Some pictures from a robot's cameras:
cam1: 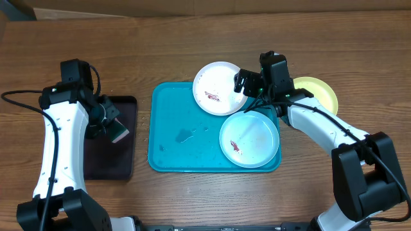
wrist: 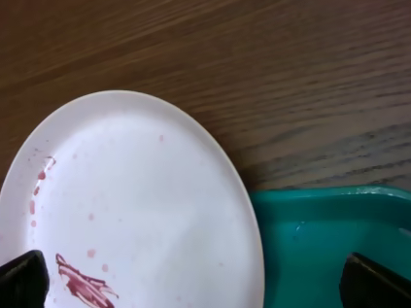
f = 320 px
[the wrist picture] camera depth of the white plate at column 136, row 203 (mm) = 193
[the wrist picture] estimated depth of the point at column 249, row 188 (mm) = 186
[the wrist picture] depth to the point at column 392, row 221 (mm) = 151
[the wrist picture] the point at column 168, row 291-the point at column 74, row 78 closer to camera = point at column 168, row 291
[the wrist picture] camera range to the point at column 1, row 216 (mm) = 213
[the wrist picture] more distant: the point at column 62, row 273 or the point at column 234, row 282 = point at column 62, row 273
